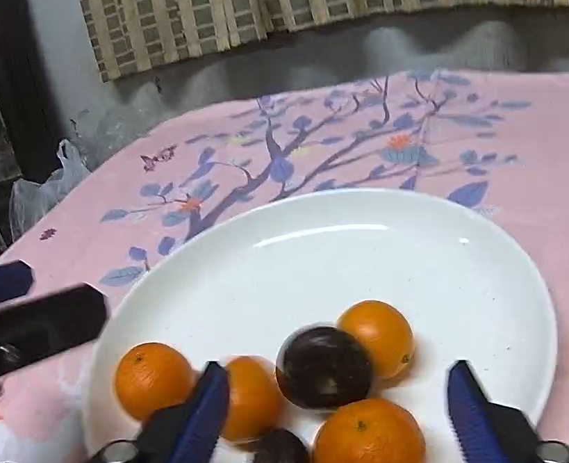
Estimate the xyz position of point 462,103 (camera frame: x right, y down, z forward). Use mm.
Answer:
(214, -161, 478)

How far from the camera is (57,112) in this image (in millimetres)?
1540

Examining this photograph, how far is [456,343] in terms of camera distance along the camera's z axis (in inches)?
8.04

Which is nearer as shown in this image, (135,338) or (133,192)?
(135,338)

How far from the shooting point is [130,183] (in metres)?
0.556

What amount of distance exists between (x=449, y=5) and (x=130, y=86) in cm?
103.1

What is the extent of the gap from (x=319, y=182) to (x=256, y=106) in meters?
0.323

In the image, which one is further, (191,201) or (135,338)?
(191,201)

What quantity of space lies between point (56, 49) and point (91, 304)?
166.1 cm

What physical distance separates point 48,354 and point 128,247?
31.2 centimetres

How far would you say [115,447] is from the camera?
7.7 centimetres

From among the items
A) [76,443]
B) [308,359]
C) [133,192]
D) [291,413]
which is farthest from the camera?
[133,192]

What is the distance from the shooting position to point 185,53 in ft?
3.833

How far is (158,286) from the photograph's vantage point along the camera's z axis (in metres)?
0.290

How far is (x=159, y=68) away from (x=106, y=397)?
1.262 m

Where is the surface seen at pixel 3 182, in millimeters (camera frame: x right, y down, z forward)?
(-1233, -230, 1565)

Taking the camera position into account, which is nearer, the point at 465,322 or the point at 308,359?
the point at 308,359

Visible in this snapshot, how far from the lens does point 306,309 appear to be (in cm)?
26.3

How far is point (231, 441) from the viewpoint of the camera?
0.633 feet

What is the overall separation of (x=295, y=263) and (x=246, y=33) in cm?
78.1

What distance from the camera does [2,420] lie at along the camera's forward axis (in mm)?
249

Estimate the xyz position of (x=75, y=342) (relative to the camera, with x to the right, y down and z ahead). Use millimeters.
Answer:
(-66, 33, 119)

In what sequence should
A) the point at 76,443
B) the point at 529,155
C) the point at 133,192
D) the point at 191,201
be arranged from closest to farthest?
the point at 76,443, the point at 529,155, the point at 191,201, the point at 133,192
